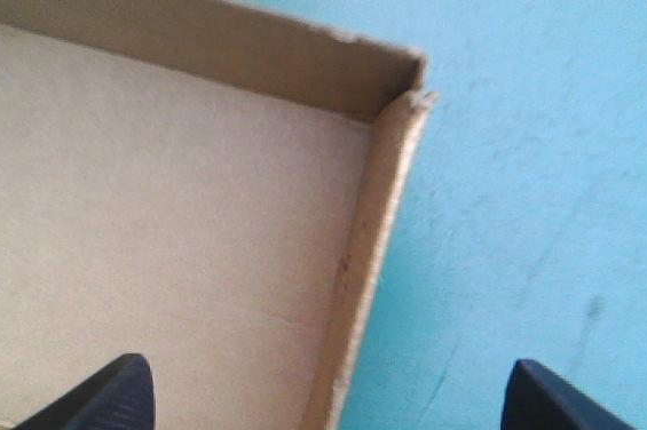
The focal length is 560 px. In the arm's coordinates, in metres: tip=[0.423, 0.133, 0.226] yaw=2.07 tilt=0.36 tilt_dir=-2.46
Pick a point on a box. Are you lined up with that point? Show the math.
Box: pixel (182, 168)
Spot straight below the gripper: (342, 326)
Error right in the image: about -0.074 m
Error up in the image: about 0.065 m
Image right, in the arm's axes = (cos(yaw), sin(yaw)) = (cos(2.07), sin(2.07)) = (-0.479, 0.878)
Image up, in the arm's axes = (-sin(yaw), cos(yaw)) = (-0.878, -0.479)
Move = error right * image right + error up * image up = -0.074 * (-0.479, 0.878) + 0.065 * (-0.878, -0.479) = (-0.022, -0.096) m
Target = tip + move = (0.423, 0.133) + (-0.022, -0.096) = (0.401, 0.037) m
Distance to move = sqrt((-0.022)^2 + (-0.096)^2) = 0.098 m
Lined up (within 0.02 m)? 0.098 >= 0.02, so no
